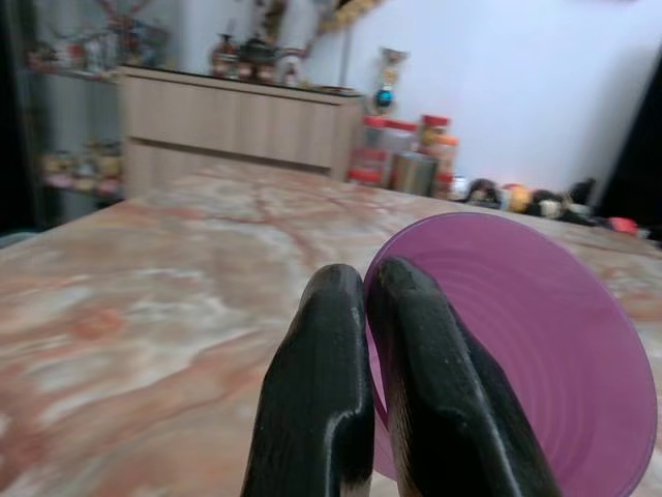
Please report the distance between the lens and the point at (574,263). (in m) ~0.116 m.
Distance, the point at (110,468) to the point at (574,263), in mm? ~244 mm.
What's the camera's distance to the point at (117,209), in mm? ~585 mm.
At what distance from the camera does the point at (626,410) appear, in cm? ~10.2 cm.
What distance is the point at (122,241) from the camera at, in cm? ~48.9 cm.
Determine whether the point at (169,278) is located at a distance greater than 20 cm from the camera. Yes.
